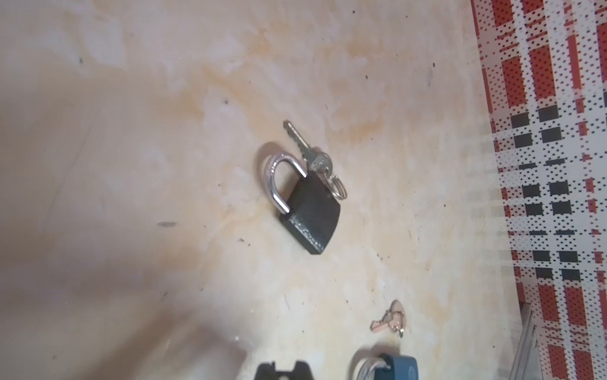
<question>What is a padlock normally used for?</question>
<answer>It is used to fasten things such as doors, gates or boxes so that they can't be opened without permission.</answer>
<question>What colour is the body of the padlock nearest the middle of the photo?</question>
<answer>The padlock's body is black.</answer>
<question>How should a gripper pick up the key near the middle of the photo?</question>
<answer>Gently, by its flat head.</answer>
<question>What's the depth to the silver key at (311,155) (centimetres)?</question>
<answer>approximately 16.8 cm</answer>
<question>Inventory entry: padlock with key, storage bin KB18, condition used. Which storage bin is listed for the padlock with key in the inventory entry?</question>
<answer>Bin KB18</answer>
